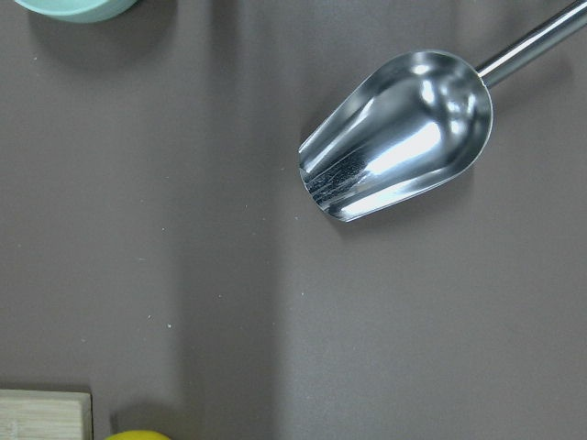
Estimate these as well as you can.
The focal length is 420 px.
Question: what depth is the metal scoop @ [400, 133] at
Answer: 31.7 cm

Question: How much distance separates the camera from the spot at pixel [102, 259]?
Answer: 36.7 cm

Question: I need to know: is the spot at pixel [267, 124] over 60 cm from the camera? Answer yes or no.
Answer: No

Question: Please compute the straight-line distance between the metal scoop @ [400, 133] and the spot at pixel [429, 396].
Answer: 21.1 cm

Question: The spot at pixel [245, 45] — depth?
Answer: 35.1 cm

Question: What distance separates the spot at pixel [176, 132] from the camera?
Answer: 35.8 cm

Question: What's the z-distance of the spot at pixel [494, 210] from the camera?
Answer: 33.4 cm

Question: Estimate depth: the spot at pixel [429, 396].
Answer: 34.2 cm

